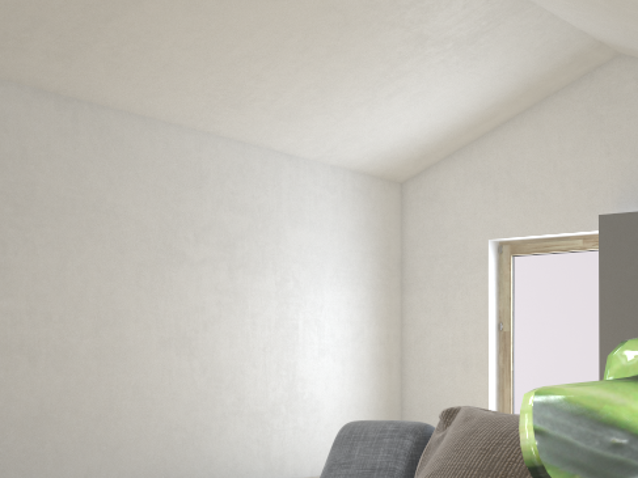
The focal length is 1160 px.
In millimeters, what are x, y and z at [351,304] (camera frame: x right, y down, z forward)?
(300, 598, 10690)

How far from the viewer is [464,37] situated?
29.9 feet

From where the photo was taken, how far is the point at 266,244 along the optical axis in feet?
32.4

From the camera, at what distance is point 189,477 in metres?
8.97

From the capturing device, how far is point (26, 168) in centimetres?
813

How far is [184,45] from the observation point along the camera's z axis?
8220mm

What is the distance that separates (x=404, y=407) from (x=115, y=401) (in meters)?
3.51

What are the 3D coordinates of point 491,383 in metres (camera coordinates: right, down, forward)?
(1.59, 1.33, 10.63)

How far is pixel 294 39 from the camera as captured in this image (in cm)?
852

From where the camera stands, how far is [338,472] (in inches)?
86.9

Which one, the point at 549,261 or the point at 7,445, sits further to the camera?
the point at 549,261

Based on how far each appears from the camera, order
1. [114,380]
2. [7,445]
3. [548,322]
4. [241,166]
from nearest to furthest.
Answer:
[7,445]
[114,380]
[241,166]
[548,322]

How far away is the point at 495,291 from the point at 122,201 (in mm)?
3747

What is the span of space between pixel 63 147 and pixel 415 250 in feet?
13.1

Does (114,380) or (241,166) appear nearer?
(114,380)

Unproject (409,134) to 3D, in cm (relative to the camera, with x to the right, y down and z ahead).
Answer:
(81, -93, 1046)

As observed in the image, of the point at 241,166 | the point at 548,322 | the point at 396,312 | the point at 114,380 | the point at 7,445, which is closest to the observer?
the point at 7,445

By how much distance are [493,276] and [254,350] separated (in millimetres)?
2483

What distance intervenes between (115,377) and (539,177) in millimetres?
4243

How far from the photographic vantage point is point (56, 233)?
8261 millimetres

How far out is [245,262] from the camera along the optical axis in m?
9.66

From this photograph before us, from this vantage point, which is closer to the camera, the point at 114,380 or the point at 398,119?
the point at 114,380

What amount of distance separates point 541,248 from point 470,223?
727 mm
